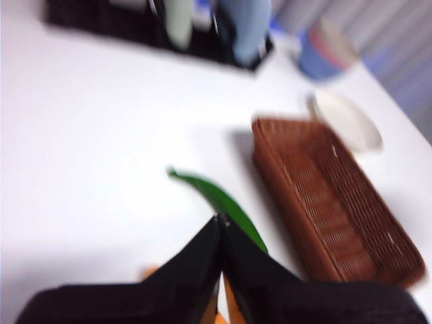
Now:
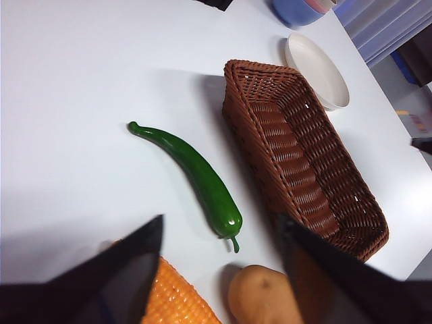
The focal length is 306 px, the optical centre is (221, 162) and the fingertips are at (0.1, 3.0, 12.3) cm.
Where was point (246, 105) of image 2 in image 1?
[272, 153]
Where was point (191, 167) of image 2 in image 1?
[222, 207]
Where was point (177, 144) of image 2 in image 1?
[210, 188]
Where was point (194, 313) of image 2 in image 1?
out of view
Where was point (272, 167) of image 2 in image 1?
[298, 208]
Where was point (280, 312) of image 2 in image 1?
out of view
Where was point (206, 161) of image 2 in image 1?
[237, 203]
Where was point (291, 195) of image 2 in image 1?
[318, 234]
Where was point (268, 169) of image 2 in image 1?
[295, 210]
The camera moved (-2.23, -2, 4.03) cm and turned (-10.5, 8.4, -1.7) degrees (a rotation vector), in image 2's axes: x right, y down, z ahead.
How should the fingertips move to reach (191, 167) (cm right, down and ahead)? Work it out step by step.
In image 1: (222, 207)
Lens distortion: small
Corrected for the turn = (222, 207) rotated by (10.5, -8.4, 1.7) degrees = (176, 150)
Disparity in y = 150 − 167 = -17 px
Pixels from centre = 150 − 162 = -12 px
Depth = (focal length × move down − pixels from centre × move ahead) / disparity = (306 × (-2) − (-12) × 4.03) / (-17) = (-612 − (-48.36)) / (-17) = -563.64 / (-17) = 33.2 cm
Right of the camera = (x − centre x) × depth / focal length = (191 − 221) × 33.2 / 306 = -3.3 cm
Down from the camera = (y − centre y) × depth / focal length = (167 − 162) × 33.2 / 306 = 0.5 cm
From the fingertips = (right, down, depth) − fingertips = (-3.3, 0.5, 33.2) − (0.1, 3.0, 12.3) = (-3.4, -2.5, 20.9) cm
Would the fingertips close on that exact spot? no
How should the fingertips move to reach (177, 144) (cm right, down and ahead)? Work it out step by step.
In image 1: (210, 188)
Lens distortion: small
Corrected for the turn = (210, 188) rotated by (10.5, -8.4, 1.7) degrees = (164, 131)
Disparity in x = 164 − 177 = -13 px
Pixels from centre = 164 − 221 = -57 px
Depth = (focal length × move right − pixels from centre × move ahead) / disparity = (306 × (-2.23) − (-57) × 4.03) / (-13) = (-682.38 − (-229.71)) / (-13) = -452.67 / (-13) = 34.8 cm
Right of the camera = (x − centre x) × depth / focal length = (177 − 221) × 34.8 / 306 = -5.0 cm
Down from the camera = (y − centre y) × depth / focal length = (144 − 162) × 34.8 / 306 = -2.0 cm
From the fingertips = (right, down, depth) − fingertips = (-5.0, -2.0, 34.8) − (0.1, 3.0, 12.3) = (-5.1, -5.0, 22.5) cm
Would the fingertips close on that exact spot? no
